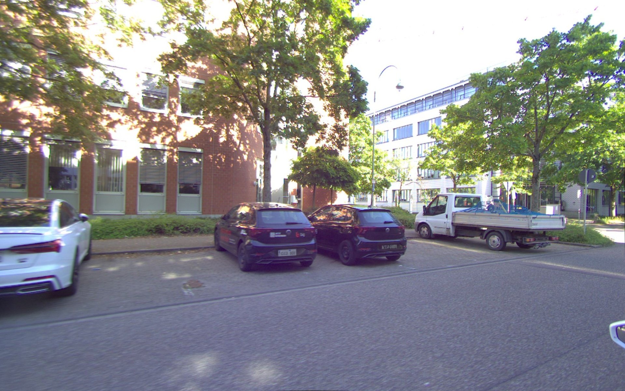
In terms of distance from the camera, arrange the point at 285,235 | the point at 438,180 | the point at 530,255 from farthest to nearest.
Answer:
the point at 438,180
the point at 530,255
the point at 285,235

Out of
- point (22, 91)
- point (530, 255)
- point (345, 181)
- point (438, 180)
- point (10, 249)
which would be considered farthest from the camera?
point (438, 180)

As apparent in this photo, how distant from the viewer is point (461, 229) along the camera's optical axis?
1256cm

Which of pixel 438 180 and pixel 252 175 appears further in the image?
pixel 438 180

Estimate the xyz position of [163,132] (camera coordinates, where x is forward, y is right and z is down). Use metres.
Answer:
(15.98, -7.53, -3.13)

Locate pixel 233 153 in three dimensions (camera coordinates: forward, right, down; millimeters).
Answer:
(17836, -4509, -2347)

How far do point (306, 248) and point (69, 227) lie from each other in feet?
14.3

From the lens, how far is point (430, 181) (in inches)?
1957

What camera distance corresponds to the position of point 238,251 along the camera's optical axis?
22.9 feet

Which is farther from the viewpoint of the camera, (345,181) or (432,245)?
(345,181)

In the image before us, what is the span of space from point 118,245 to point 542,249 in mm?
13076

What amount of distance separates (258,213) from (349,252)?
8.21ft

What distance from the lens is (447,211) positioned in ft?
41.4

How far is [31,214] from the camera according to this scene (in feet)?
14.3

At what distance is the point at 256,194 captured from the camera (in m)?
21.0

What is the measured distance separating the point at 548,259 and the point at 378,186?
2442 centimetres

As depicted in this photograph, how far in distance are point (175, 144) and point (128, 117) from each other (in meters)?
2.33

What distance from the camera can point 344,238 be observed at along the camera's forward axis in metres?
7.95

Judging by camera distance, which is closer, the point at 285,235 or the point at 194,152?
the point at 285,235

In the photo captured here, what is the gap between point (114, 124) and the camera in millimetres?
14940

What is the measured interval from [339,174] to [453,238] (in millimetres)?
7283

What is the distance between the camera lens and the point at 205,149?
670 inches

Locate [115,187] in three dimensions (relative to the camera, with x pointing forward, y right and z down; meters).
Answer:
(15.16, -9.45, -0.47)
